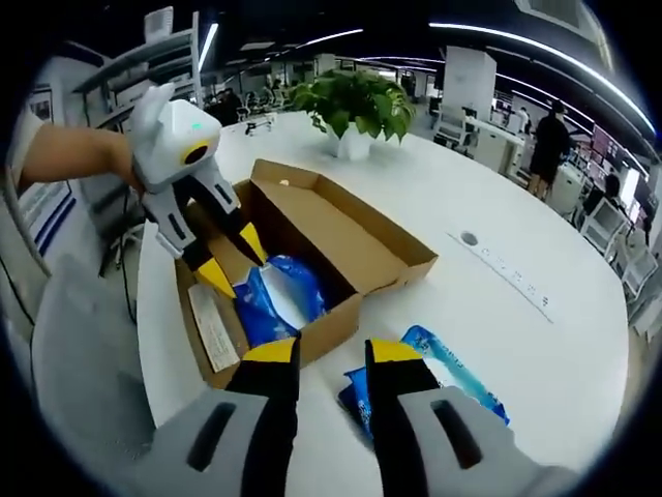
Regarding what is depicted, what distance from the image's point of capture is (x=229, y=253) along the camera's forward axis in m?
0.342

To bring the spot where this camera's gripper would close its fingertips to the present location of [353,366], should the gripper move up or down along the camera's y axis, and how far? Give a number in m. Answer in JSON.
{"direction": "down", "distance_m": 0.081}

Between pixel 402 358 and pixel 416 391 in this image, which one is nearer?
pixel 416 391

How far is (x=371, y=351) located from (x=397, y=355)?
0.045 feet

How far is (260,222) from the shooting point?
366 mm

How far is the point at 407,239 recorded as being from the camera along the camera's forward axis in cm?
31.3

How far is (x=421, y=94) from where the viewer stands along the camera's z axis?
4379mm

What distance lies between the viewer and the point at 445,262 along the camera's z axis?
13.04 inches

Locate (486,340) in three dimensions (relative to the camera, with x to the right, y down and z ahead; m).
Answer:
(0.213, 0.131, 0.222)

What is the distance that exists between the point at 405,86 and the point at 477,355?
639.9cm

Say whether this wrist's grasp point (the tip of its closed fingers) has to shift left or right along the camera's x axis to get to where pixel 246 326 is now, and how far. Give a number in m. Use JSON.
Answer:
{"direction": "left", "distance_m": 0.108}

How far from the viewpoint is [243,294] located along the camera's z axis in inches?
9.22

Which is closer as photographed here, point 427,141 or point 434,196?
point 434,196

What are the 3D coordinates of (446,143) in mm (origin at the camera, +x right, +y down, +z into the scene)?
(1740, -1535, 2722)

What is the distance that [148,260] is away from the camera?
330mm

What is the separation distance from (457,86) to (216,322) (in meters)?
5.869

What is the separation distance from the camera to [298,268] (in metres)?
0.250

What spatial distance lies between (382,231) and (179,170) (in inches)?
11.53

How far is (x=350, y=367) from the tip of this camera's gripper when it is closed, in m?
0.120

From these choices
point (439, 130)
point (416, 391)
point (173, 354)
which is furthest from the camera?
point (439, 130)

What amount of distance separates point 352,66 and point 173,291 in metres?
6.974

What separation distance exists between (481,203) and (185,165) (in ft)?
2.069

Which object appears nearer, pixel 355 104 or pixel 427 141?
pixel 355 104

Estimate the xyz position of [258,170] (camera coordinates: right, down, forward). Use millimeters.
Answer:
(-133, -134, 361)

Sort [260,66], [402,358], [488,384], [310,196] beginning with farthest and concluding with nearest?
[260,66]
[310,196]
[488,384]
[402,358]

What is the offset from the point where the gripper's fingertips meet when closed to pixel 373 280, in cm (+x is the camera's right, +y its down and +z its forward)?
(3.2, -1.9, 9.1)

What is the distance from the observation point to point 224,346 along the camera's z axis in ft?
0.548
